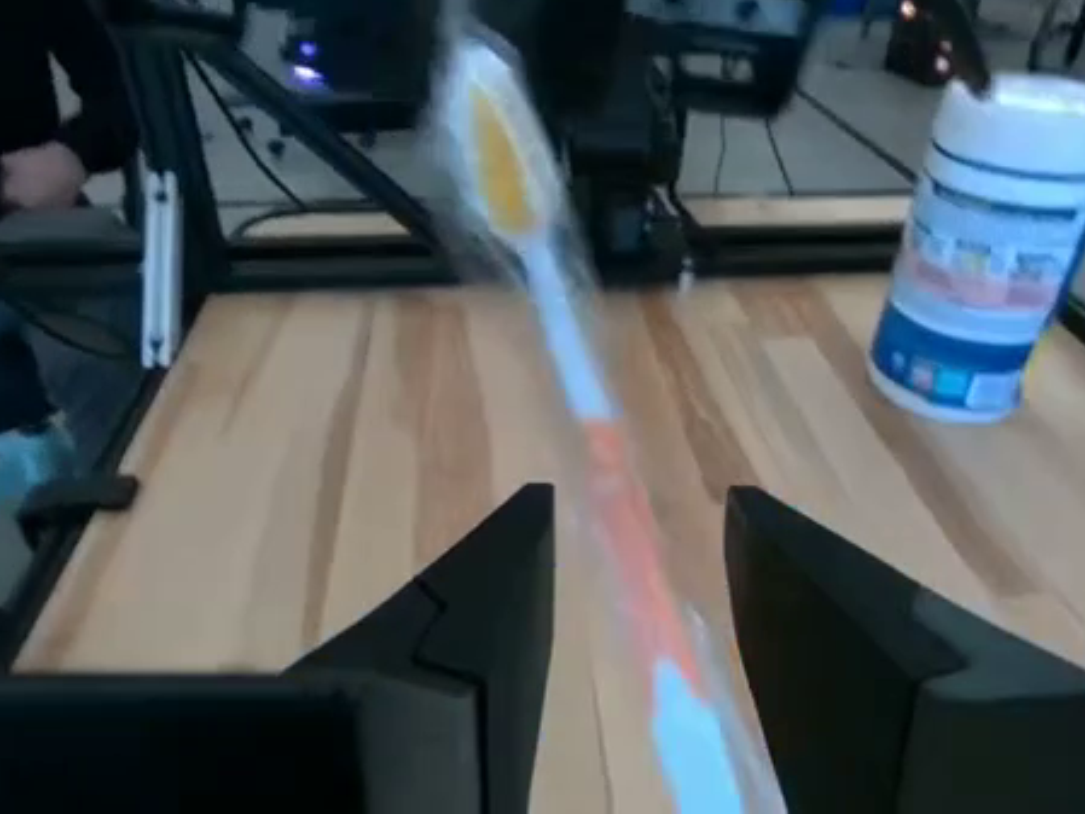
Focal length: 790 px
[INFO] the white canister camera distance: 45 cm
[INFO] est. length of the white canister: 23 cm
